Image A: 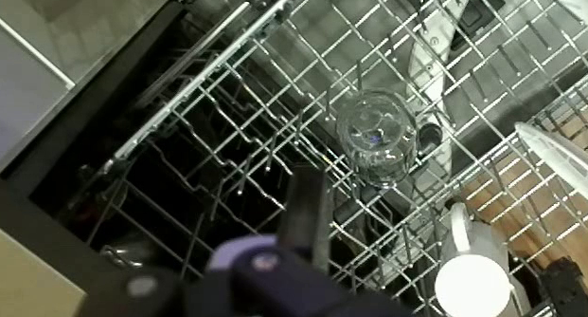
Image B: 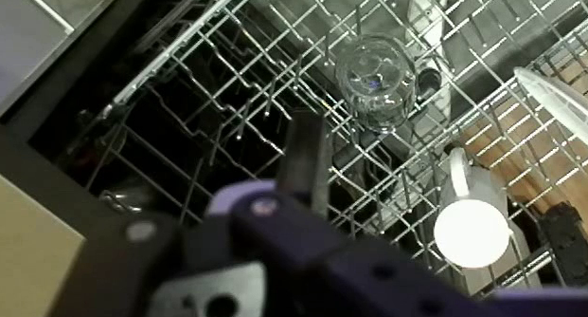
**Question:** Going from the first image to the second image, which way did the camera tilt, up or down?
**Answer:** Down

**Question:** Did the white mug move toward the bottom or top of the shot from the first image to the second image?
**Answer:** Top

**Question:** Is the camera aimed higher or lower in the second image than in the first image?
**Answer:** Lower

